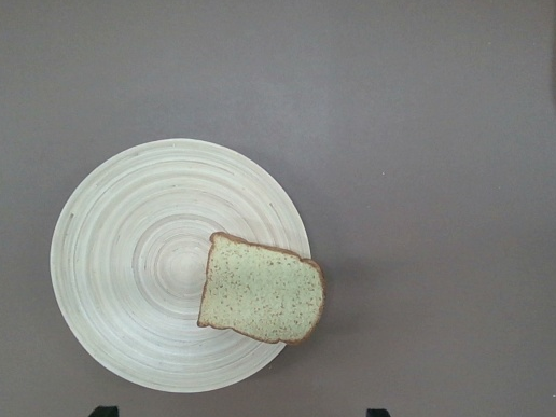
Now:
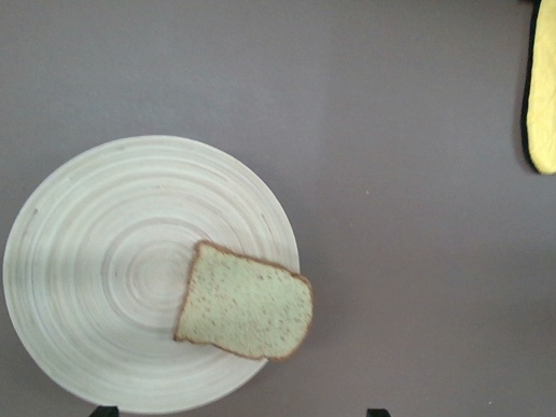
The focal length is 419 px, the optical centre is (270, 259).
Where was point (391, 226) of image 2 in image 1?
[413, 206]
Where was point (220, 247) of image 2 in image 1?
[233, 237]
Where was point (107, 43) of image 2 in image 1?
[122, 64]
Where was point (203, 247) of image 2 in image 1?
[217, 238]
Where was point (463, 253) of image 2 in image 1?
[502, 230]
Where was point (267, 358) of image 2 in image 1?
[283, 341]
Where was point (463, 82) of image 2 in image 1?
[484, 45]
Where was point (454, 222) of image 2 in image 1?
[486, 197]
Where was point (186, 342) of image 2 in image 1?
[209, 327]
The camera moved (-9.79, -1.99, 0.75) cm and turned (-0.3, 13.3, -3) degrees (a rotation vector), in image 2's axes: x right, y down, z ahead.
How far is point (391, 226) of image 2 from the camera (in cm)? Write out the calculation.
In image 1: (413, 206)
Lens distortion: small
Corrected for the turn = (413, 206) rotated by (0.3, -13.3, 3) degrees = (313, 211)
Parallax in x = 313 - 391 = -78 px
Pixels from centre = 313 - 270 = 43 px
Depth = (focal length * move right - pixels from centre * move ahead) / parallax = (419 * (-9.79) - 43 * 0.75) / (-78) = (-4102.01 - 32.25) / (-78) = -4134.26 / (-78) = 53.0 cm
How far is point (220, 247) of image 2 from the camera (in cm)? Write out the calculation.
In image 1: (233, 237)
Lens distortion: small
Corrected for the turn = (233, 237) rotated by (0.3, -13.3, 3) degrees = (132, 229)
Parallax in x = 132 - 220 = -88 px
Pixels from centre = 132 - 270 = -138 px
Depth = (focal length * move right - pixels from centre * move ahead) / parallax = (419 * (-9.79) - (-138) * 0.75) / (-88) = (-4102.01 - (-103.5)) / (-88) = -3998.51 / (-88) = 45.4 cm
